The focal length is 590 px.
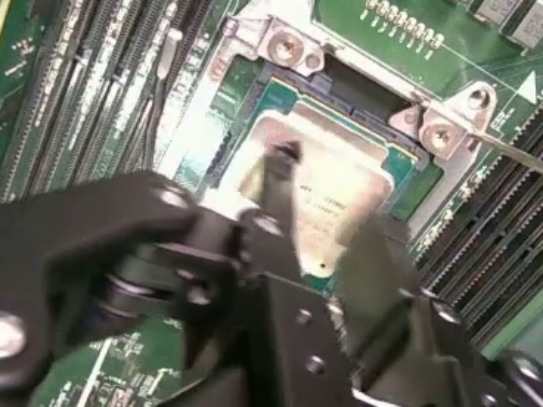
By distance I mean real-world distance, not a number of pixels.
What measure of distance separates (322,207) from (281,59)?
4.1cm

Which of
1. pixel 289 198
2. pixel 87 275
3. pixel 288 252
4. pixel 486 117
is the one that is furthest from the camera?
pixel 486 117

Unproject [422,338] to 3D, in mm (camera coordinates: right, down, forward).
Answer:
(28, 25, 107)

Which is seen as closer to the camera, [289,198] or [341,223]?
[289,198]

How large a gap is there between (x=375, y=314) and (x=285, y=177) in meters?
0.040

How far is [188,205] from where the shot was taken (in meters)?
0.109

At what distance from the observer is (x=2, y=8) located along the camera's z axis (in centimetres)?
11.7

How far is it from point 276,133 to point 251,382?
86 mm

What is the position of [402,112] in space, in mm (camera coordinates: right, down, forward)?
(34, -24, 154)

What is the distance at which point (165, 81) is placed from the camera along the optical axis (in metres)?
0.155

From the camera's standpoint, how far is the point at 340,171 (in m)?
0.157

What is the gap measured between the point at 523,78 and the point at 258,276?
0.098 m

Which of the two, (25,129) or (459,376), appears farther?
(25,129)

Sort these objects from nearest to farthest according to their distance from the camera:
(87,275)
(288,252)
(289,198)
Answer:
(87,275), (288,252), (289,198)

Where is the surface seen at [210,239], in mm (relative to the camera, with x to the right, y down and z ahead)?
(-11, 7, 108)

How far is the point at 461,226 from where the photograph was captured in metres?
0.169

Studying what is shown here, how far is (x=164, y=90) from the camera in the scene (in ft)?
0.512

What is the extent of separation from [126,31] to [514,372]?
119mm

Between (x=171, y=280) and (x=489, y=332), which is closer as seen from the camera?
(x=171, y=280)

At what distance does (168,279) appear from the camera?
103 mm

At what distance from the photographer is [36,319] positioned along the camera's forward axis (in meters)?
0.069

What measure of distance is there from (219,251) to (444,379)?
0.147ft

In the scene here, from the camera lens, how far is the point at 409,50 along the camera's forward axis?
0.493ft
